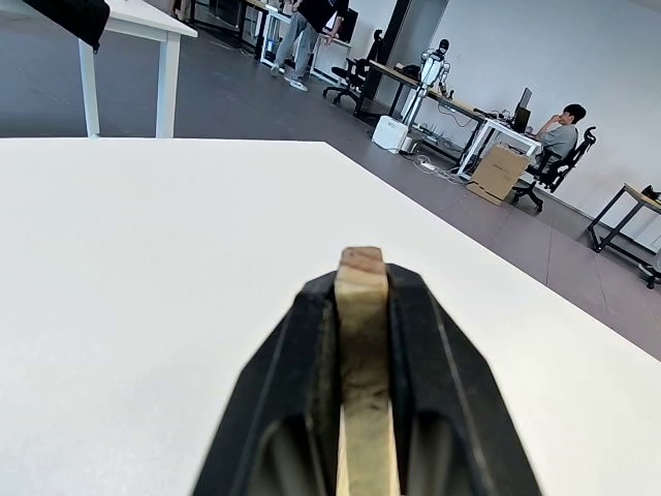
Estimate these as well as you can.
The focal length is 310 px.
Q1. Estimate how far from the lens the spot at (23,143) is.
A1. Somewhere near 307 mm.

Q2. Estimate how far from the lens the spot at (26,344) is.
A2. Somewhere near 174 mm.

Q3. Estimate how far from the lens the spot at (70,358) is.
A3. Somewhere near 177 mm.

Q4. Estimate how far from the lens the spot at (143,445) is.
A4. Somewhere near 158 mm.

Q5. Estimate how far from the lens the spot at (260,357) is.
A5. Somewhere near 62 mm.

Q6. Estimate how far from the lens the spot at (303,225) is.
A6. Somewhere near 387 mm.

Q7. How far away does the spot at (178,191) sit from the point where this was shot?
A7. 342 mm from the camera.

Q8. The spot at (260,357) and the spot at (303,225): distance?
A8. Best guess: 335 mm.

